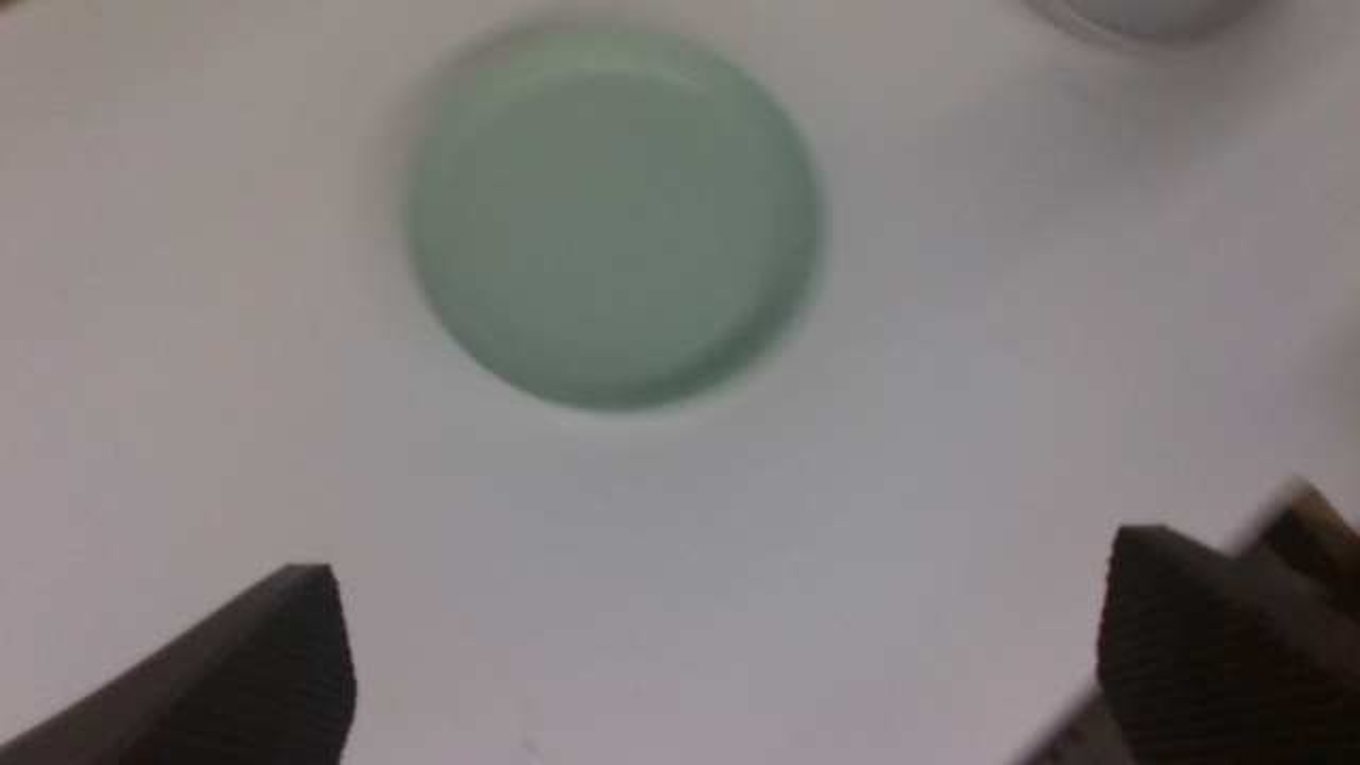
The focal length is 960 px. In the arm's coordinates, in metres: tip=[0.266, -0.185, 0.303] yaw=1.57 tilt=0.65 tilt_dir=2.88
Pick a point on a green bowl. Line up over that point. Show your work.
Green bowl: at (617, 213)
Going straight down, the gripper lands at: (570, 628)
Error right in the picture ≈ 0.025 m
Error up in the picture ≈ 0.186 m
Picture right, in the arm's axes = (cos(yaw), sin(yaw)) = (cos(1.57), sin(1.57)) = (0.001, 1.000)
Picture up, in the arm's axes = (-sin(yaw), cos(yaw)) = (-1.000, 0.001)
Move = error right * picture right + error up * picture up = 0.025 * (0.001, 1.000) + 0.186 * (-1.000, 0.001) = (-0.186, 0.025) m
Target = tip + move = (0.266, -0.185) + (-0.186, 0.025) = (0.080, -0.160) m
Length of the move = sqrt((-0.186)^2 + 0.025^2) = 0.188 m
Lined up before moving (within 0.02 m)? 0.188 >= 0.02, so no
